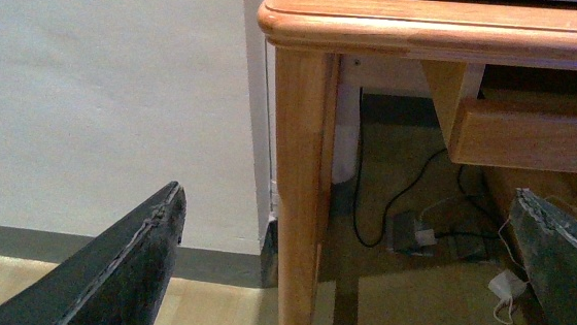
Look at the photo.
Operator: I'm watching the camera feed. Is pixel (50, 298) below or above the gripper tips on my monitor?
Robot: below
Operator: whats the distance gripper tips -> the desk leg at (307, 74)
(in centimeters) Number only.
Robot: 20.7
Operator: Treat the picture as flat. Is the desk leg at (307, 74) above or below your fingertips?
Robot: above
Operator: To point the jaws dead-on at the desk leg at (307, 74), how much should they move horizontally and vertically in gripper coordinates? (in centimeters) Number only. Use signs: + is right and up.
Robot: [-1.1, -5.7]
